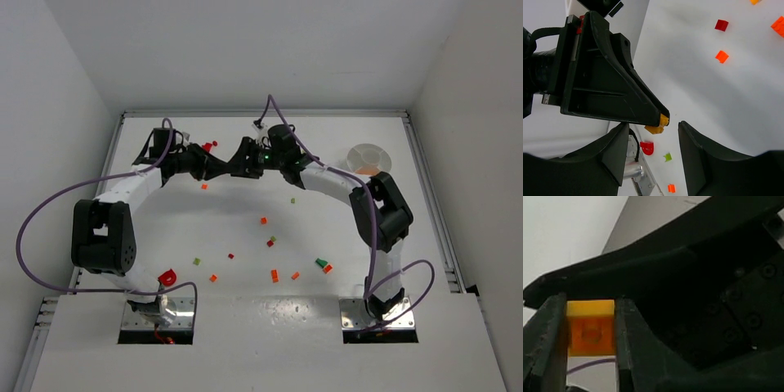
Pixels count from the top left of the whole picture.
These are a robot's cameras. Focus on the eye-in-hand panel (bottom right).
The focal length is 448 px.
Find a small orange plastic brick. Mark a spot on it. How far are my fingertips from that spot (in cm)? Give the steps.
Where the fingertips would meet: at (591, 304), depth: about 14.9 cm
Small orange plastic brick: at (591, 333), depth: about 14.4 cm
Ahead = object depth - fingertip depth = 14.4 - 14.9 = -0.5 cm
Right of the fingertips: about 0.0 cm
Down from the fingertips: about 0.9 cm
Total distance = sqrt(ahead^2 + right^2 + down^2) = sqrt((-0.5)^2 + 0.0^2 + 0.9^2) = 1.0 cm
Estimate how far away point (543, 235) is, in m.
0.551
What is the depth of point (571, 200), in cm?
57.0
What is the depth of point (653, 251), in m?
0.181
